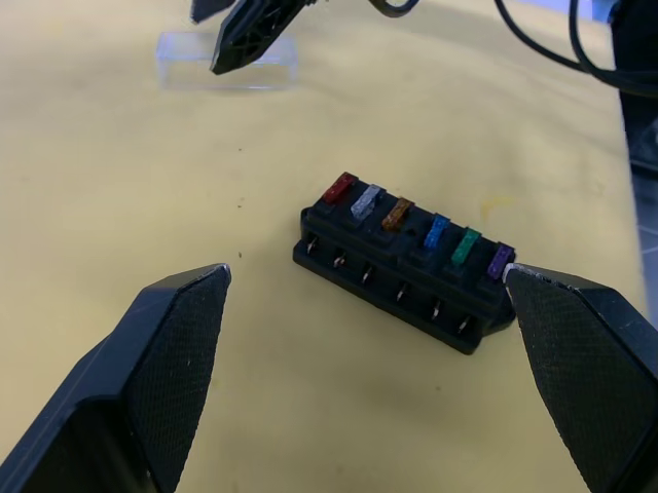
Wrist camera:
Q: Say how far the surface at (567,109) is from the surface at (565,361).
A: Estimated: 28.7 centimeters.
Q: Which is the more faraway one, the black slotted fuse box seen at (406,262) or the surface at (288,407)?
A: I think the black slotted fuse box seen at (406,262).
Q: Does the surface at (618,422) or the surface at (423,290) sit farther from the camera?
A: The surface at (423,290) lies farther out.
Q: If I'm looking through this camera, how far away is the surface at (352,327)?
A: The surface at (352,327) sits about 17.0 centimeters away.
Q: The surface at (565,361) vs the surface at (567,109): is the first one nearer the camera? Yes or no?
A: Yes
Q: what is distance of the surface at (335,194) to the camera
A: That's 18.2 centimeters.
